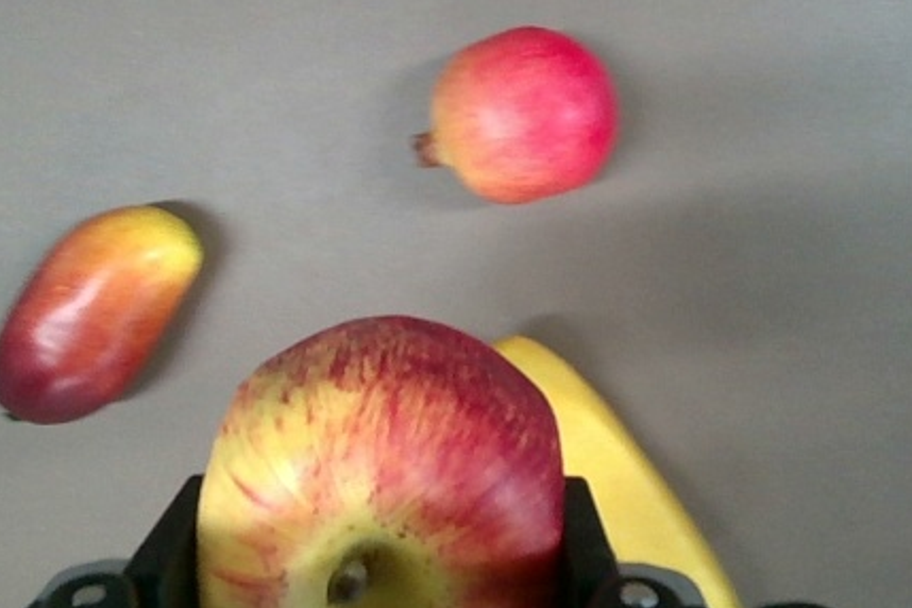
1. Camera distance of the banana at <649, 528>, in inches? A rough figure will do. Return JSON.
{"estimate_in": 14}
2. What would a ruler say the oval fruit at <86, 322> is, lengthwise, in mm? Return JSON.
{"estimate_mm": 115}
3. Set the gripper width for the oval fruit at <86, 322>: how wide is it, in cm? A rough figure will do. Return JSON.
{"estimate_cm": 6}
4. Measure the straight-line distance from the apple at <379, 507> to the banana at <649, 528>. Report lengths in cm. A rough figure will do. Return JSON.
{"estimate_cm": 28}
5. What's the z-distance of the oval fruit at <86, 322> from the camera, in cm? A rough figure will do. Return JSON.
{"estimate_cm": 36}
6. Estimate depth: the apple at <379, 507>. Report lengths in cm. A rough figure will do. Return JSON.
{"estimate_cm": 13}
